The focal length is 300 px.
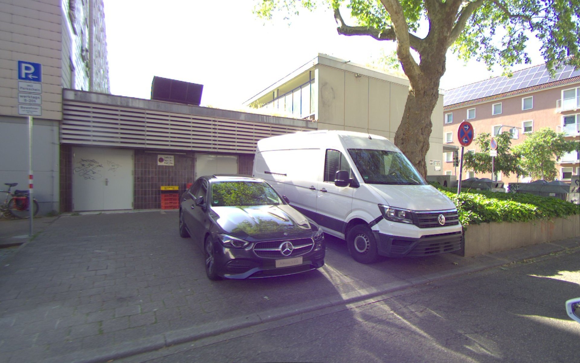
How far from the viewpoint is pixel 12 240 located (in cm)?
607

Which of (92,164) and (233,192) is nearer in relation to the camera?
(233,192)

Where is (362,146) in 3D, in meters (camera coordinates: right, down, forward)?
(1.46, -0.75, 6.21)

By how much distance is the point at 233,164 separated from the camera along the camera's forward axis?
13326mm

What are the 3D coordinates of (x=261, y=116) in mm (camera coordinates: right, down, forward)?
(-1358, -2828, 12975)

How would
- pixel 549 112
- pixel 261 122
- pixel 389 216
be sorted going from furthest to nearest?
pixel 549 112, pixel 261 122, pixel 389 216

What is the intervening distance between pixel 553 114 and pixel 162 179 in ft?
138

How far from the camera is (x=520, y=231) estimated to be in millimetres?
7541

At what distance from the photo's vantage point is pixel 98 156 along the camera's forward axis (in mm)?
10762

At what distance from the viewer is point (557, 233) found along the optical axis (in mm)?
8700

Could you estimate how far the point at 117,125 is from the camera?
404 inches

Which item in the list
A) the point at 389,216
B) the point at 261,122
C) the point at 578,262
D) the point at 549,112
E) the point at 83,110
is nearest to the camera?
the point at 389,216

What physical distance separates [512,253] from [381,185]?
3.91 meters

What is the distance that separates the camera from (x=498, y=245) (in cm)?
700

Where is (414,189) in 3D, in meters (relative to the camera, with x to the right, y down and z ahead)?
(2.25, 0.10, 5.45)

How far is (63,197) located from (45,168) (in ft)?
4.56

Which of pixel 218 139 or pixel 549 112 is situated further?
pixel 549 112

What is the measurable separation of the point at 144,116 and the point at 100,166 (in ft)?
7.62

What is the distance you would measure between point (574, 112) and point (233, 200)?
41974mm

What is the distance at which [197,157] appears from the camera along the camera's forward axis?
12544mm

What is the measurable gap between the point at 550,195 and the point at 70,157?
16.1m

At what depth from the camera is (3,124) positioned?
344 inches

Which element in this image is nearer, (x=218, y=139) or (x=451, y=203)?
(x=451, y=203)
